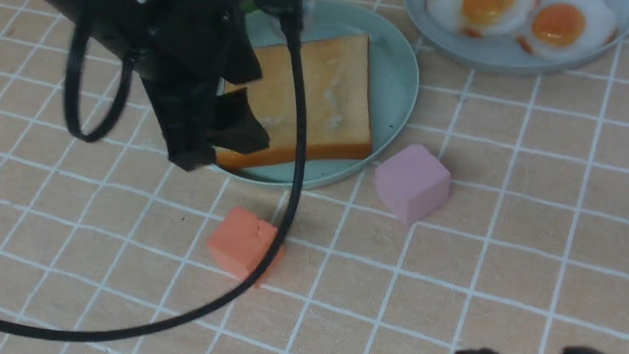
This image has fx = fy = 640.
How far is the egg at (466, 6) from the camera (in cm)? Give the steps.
True size ≈ 8.6 cm
Endpoints: (426, 6), (535, 6)
Size in pixels = 535 − 426 = 109 px
Distance from the camera = focal length × true size / size in pixels = 640 × 8.6 / 109 = 50.5 cm
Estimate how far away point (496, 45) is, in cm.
51.2
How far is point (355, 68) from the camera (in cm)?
49.3
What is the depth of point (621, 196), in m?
0.431
